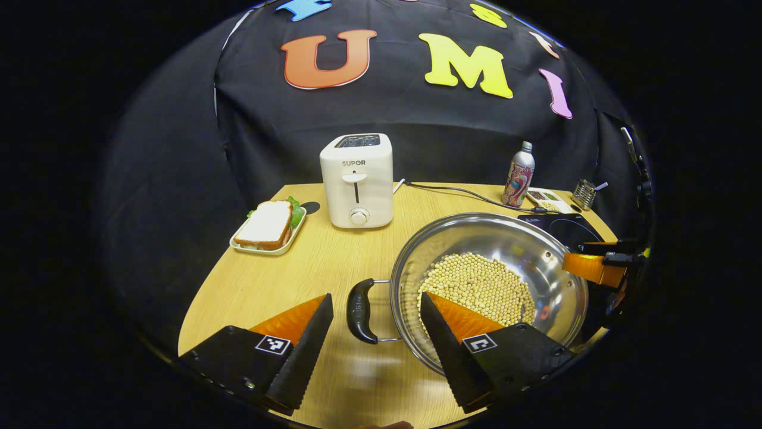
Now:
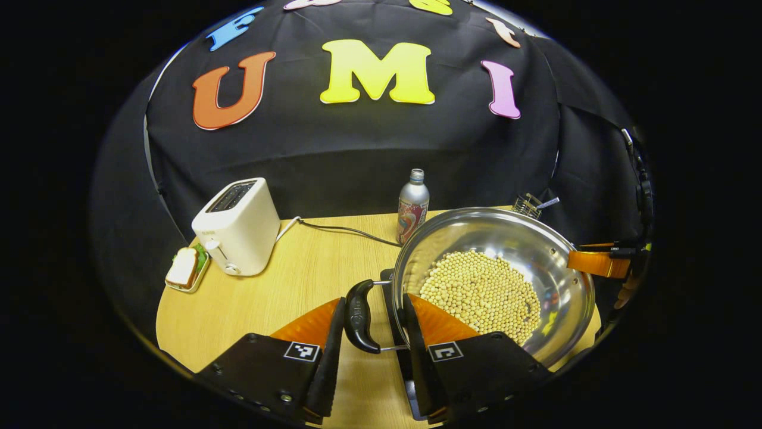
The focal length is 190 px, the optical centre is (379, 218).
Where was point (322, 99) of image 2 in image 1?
[427, 79]
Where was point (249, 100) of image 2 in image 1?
[355, 67]
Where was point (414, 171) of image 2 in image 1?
[526, 142]
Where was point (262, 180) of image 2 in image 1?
[383, 135]
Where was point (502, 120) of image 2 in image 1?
[559, 119]
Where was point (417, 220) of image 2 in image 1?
[527, 181]
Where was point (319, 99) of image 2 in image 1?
[424, 78]
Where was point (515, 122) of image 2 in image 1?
[567, 121]
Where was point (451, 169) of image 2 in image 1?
hidden
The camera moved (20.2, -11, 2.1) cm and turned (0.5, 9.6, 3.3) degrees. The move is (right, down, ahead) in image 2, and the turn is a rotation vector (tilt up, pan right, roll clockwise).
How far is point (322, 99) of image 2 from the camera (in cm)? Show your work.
In image 1: (427, 79)
Lens distortion: too large to triangulate
Depth ≈ 41.3 cm
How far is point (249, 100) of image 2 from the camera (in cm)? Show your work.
In image 1: (355, 67)
Lens distortion: too large to triangulate
Depth ≈ 33.8 cm
